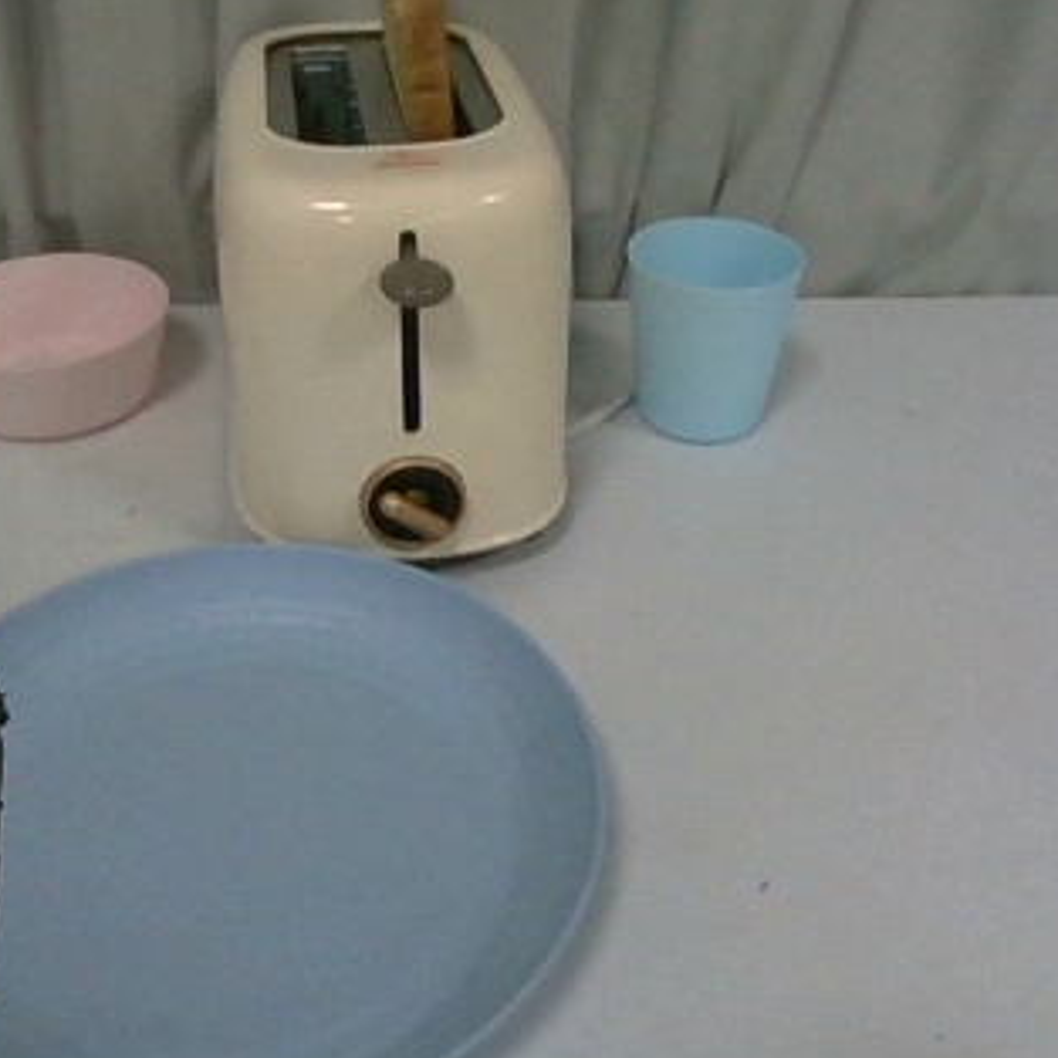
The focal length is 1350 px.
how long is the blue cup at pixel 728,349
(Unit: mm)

About 105 millimeters, I think.

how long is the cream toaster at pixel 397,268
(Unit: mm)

About 190 millimeters, I think.

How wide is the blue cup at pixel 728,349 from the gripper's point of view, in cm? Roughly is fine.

The blue cup at pixel 728,349: about 7 centimeters.

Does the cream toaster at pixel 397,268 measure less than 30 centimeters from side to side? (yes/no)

Yes.

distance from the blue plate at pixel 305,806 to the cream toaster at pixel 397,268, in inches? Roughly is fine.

Looks like 7 inches.

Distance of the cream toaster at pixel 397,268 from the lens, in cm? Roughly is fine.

That's 45 centimeters.

